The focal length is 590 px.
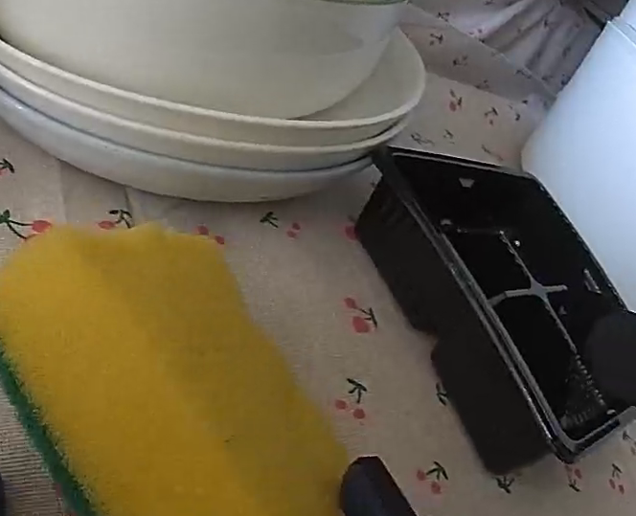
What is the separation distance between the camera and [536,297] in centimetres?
20.2

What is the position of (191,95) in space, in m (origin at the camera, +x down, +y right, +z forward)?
(-0.043, -0.032, 0.148)

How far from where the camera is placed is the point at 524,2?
386 millimetres

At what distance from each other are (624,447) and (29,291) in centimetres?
23.6

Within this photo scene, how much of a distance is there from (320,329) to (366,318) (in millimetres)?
20

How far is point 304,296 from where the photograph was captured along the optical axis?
180 mm

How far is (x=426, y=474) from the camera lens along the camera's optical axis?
0.519 ft

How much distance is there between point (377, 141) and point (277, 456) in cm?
11.1

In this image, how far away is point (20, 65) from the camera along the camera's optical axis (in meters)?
0.138

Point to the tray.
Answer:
(499,302)

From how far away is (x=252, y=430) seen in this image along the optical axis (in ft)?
0.356

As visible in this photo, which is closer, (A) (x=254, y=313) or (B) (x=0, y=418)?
(B) (x=0, y=418)

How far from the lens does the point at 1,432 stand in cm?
11.0

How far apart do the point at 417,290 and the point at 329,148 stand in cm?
5.3

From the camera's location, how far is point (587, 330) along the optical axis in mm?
211

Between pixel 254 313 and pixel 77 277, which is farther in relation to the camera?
pixel 254 313

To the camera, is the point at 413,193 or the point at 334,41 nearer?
the point at 334,41

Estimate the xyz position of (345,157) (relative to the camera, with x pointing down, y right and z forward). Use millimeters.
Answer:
(-31, 9, 182)
